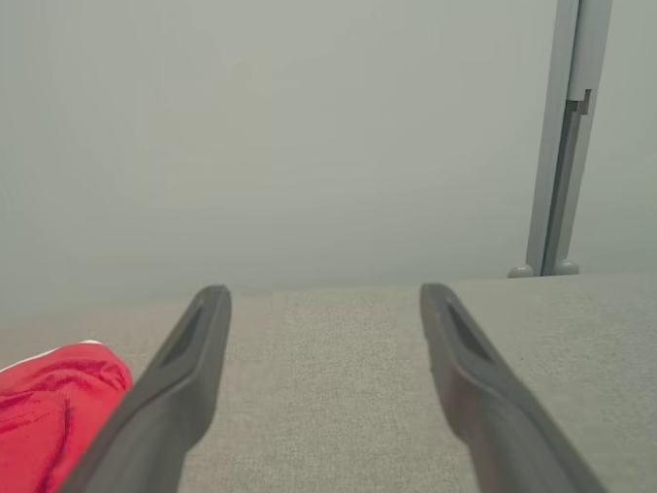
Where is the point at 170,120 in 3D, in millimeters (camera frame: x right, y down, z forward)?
(-215, -170, 649)

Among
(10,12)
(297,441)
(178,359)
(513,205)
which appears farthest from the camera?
(513,205)

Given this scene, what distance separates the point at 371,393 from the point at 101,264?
1.888 feet

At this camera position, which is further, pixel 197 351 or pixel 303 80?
pixel 303 80

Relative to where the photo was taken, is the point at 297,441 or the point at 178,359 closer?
the point at 178,359

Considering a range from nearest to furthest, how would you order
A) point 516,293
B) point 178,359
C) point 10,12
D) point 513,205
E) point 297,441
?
point 178,359 < point 297,441 < point 516,293 < point 10,12 < point 513,205

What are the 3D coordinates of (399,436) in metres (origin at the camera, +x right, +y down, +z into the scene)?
(0.039, 0.105, 0.269)

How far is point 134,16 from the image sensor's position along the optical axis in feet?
1.949

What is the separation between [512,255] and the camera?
2.465ft

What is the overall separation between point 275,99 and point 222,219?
0.631 feet

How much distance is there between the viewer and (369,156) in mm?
679

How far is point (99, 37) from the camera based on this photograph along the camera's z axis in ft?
1.976

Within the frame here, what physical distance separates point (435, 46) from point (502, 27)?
0.089m

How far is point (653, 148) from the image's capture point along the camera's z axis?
68.4 centimetres

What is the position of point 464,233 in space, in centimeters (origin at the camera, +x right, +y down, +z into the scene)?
(20.7, -1.9, 73.3)

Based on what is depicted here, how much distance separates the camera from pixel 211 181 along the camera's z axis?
2.252ft

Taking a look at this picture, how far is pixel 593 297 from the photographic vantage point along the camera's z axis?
0.406m

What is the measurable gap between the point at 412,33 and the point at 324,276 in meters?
0.370

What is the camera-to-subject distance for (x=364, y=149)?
675mm

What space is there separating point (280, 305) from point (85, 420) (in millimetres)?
201

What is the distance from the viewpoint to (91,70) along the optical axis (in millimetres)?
618

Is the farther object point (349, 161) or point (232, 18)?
point (349, 161)

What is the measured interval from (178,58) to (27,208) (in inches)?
12.44
